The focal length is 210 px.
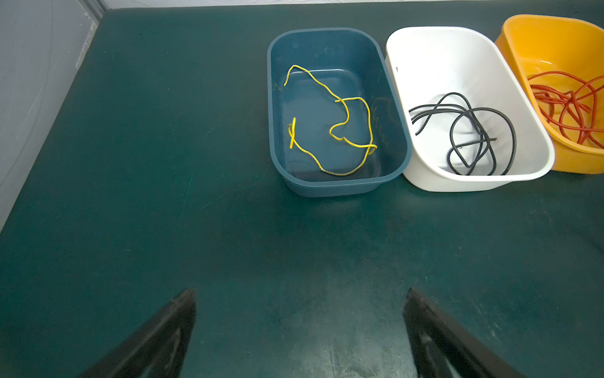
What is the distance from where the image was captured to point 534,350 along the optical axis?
0.730ft

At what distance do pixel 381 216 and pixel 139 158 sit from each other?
0.353 metres

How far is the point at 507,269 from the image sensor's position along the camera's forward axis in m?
0.254

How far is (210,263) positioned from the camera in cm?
25.6

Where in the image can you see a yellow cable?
(338, 174)

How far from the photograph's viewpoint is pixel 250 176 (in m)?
0.302

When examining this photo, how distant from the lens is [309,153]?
0.309 metres

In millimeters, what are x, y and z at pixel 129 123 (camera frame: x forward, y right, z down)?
(337, -269, -87)

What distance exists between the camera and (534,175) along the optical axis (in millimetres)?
231

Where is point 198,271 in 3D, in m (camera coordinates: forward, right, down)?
(0.253, -0.120, 0.099)

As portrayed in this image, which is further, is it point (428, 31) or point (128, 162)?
point (428, 31)

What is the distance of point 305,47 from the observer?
34.0 cm

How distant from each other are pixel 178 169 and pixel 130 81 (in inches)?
8.05

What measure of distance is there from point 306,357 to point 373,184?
185 millimetres

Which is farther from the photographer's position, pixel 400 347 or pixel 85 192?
pixel 85 192

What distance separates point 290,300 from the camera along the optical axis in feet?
0.791

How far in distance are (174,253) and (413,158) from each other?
31.0cm

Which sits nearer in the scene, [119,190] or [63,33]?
[119,190]
